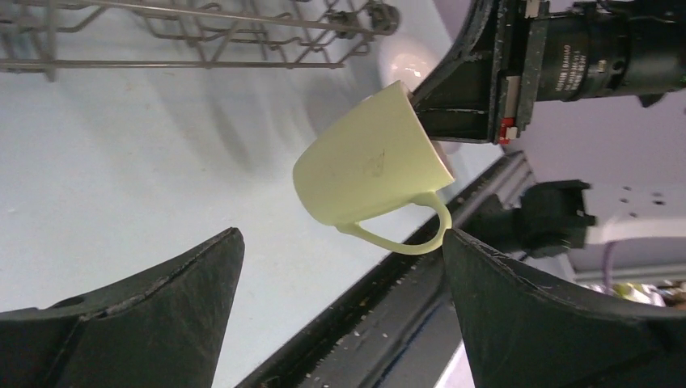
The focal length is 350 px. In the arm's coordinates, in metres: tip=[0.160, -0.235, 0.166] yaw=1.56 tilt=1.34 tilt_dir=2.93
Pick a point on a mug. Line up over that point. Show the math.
Mug: at (370, 169)
Where the gripper would land: (206, 278)
Gap right in the picture ≈ 0.053 m
Gap up in the picture ≈ 0.061 m
Picture right, in the arm's axes = (cos(yaw), sin(yaw)) = (cos(1.56), sin(1.56)) = (0.011, 1.000)
Picture up, in the arm's axes = (-sin(yaw), cos(yaw)) = (-1.000, 0.011)
Move = gap right × picture right + gap up × picture up = 0.053 × (0.011, 1.000) + 0.061 × (-1.000, 0.011) = (-0.060, 0.054) m
Target = tip + move = (0.160, -0.235) + (-0.060, 0.054) = (0.100, -0.181) m
Distance to move = √((-0.060)² + 0.054²) = 0.081 m
Lined up before moving (within 0.02 m)? 0.081 ≥ 0.02, so no
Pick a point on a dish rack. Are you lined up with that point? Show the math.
Dish rack: at (184, 19)
Where the gripper would land: (206, 278)
Gap right in the picture ≈ -0.053 m
Gap up in the picture ≈ 0.217 m
Picture right, in the arm's axes = (cos(yaw), sin(yaw)) = (cos(1.56), sin(1.56)) = (0.011, 1.000)
Picture up, in the arm's axes = (-sin(yaw), cos(yaw)) = (-1.000, 0.011)
Move = gap right × picture right + gap up × picture up = -0.053 × (0.011, 1.000) + 0.217 × (-1.000, 0.011) = (-0.218, -0.051) m
Target = tip + move = (0.160, -0.235) + (-0.218, -0.051) = (-0.058, -0.286) m
Distance to move = √((-0.218)² + (-0.051)²) = 0.224 m
Lined up (within 0.02 m)? 0.224 ≥ 0.02, so no
